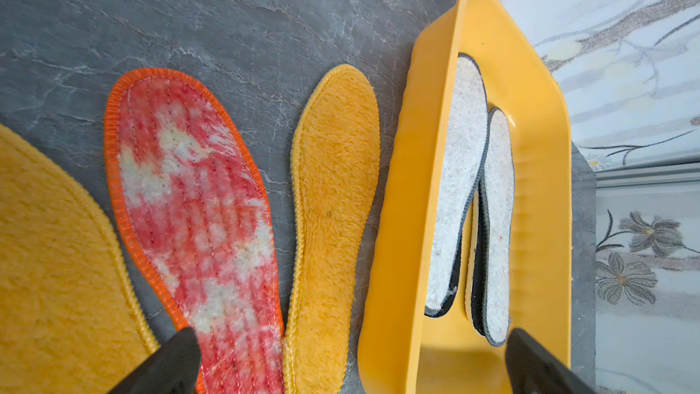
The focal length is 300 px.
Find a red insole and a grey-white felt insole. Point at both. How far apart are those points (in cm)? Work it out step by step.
Red insole: pixel (189, 199), depth ≈ 16.2 cm
Grey-white felt insole: pixel (468, 111), depth ≈ 30.7 cm
Difference in the image plane ≈ 21.9 cm
Depth difference = 30.7 - 16.2 = 14.5 cm
Straight-line distance = √(difference in the image plane² + depth difference²) = √(21.9² + 14.5²) = 26.3 cm
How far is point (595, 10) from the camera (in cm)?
40.9
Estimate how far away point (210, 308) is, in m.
0.161
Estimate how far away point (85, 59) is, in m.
0.145
